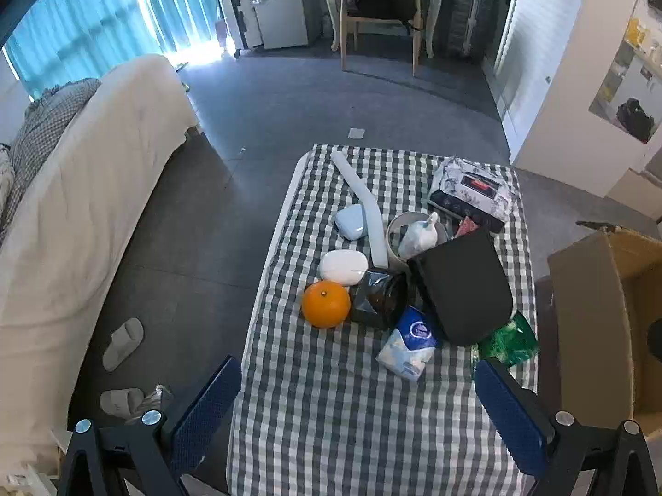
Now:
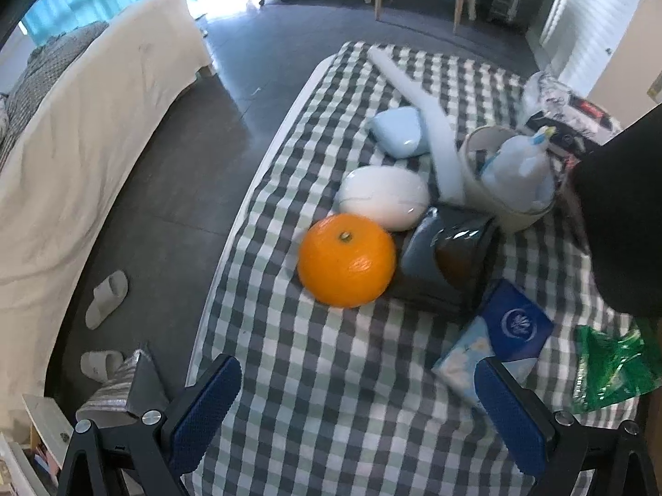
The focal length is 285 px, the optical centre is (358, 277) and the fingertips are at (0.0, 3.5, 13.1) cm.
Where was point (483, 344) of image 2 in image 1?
[399, 342]
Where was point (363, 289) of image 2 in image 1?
[335, 318]
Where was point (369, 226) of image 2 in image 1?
[335, 286]
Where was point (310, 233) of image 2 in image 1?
[306, 292]
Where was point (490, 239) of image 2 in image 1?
[394, 288]
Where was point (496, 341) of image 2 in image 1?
[407, 340]
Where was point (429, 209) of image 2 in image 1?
[367, 272]
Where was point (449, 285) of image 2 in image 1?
[377, 313]
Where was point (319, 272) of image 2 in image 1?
[313, 311]
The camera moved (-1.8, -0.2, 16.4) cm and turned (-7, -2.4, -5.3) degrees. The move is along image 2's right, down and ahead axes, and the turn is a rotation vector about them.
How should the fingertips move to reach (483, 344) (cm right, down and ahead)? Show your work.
Same point in image 1: (399, 342)
Lens distortion: too large to triangulate
Estimated depth ≈ 14.8 cm
Right of the camera ≈ 7.2 cm
Down from the camera ≈ 3.9 cm
Offset = (right, down, depth) - fingertips = (7.2, 3.9, 14.8) - (0.0, 3.5, 13.1) = (7.2, 0.4, 1.7) cm
Would the fingertips close on that exact spot? no
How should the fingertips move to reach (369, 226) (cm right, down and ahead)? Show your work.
Same point in image 1: (335, 286)
Lens distortion: small
Corrected for the turn = (335, 286) rotated by (7, 2.4, 5.3) degrees = (348, 250)
Disparity in y = 250 - 226 = 24 px
Pixels from centre = 250 - 277 = -27 px
Depth = (focal length · move down - pixels from centre · move ahead) / disparity = (285 · (-0.2) - (-27) · 16.4) / 24 = (-57 - (-442.8)) / 24 = 385.8 / 24 = 16.1 cm
Right of the camera = (x - centre x) · depth / focal length = (369 - 358) · 16.1 / 285 = 0.6 cm
Down from the camera = (y - centre y) · depth / focal length = (226 - 277) · 16.1 / 285 = -2.9 cm
Offset = (right, down, depth) - fingertips = (0.6, -2.9, 16.1) - (0.0, 3.5, 13.1) = (0.6, -6.4, 3.0) cm
Would the fingertips close on that exact spot? no
